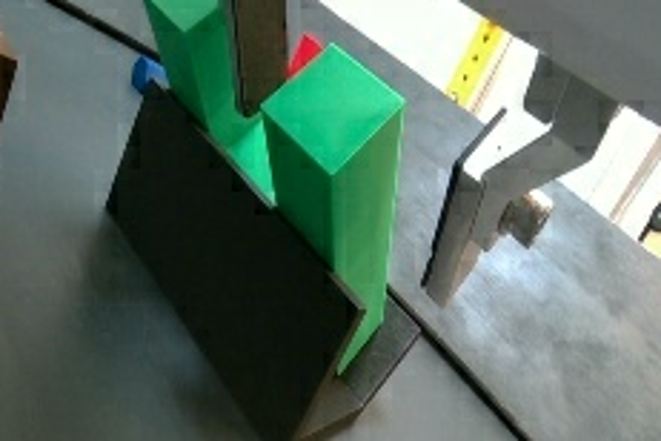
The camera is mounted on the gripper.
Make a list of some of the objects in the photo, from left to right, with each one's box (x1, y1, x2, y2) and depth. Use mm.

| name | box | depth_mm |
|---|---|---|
| blue block | [132, 57, 169, 94] | 362 |
| green U-shaped block | [263, 46, 403, 372] | 125 |
| red block | [286, 34, 323, 77] | 327 |
| yellow ruler | [444, 20, 506, 106] | 528 |

